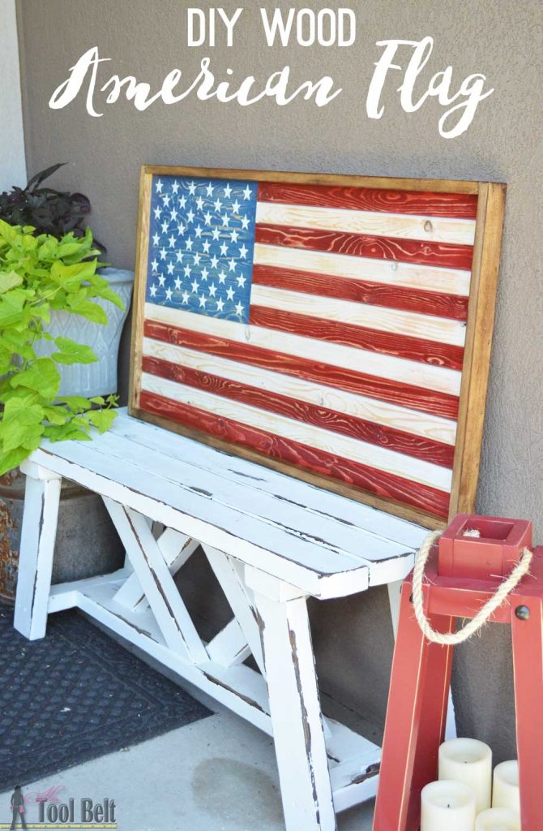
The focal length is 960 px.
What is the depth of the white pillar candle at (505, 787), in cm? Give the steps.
Edges: (516, 760), (516, 813)
Physical size ≈ 9.7 cm
Apparent size = 813 - 760 = 53 px
Depth = focal length × physical size / apparent size = 960 × 9.7 / 53 = 175.7 cm
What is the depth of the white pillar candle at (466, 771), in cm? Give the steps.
Edges: (478, 740), (478, 813)
Physical size ≈ 13.6 cm
Apparent size = 813 - 740 = 73 px
Depth = focal length × physical size / apparent size = 960 × 13.6 / 73 = 178.8 cm
